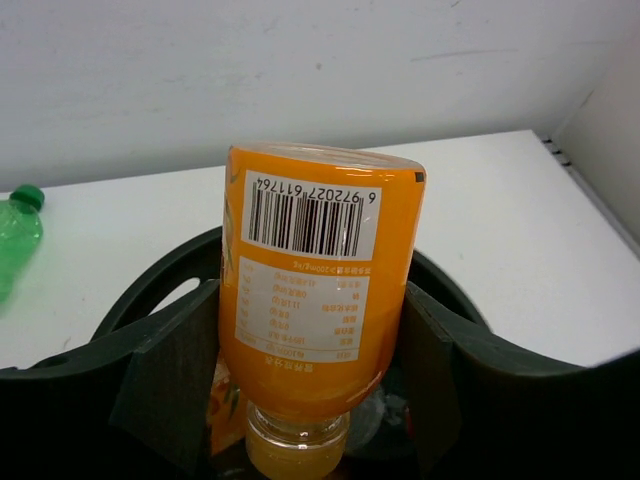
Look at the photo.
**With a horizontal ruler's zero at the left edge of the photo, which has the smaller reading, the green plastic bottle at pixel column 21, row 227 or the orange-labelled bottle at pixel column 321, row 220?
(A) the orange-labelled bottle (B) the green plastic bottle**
(B)

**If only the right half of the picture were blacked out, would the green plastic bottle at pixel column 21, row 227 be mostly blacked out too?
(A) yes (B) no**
(B)

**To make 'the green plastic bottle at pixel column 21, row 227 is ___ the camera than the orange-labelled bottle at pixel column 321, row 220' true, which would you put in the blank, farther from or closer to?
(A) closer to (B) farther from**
(B)

